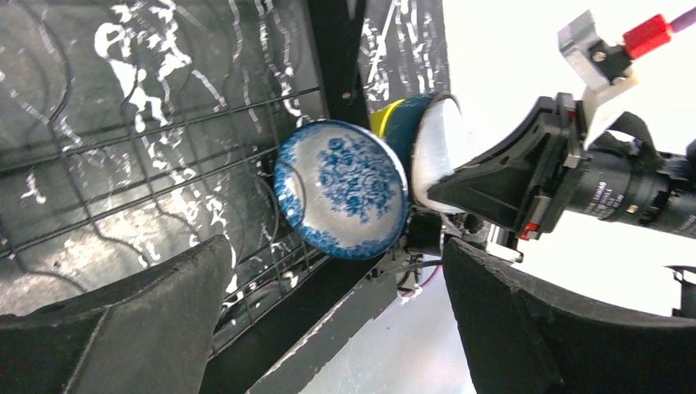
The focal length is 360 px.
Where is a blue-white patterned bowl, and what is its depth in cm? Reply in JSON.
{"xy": [341, 185], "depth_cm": 31.0}
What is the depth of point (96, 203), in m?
0.214
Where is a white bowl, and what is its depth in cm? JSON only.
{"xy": [441, 147], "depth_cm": 32.5}
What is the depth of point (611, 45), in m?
0.201
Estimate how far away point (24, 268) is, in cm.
18.9
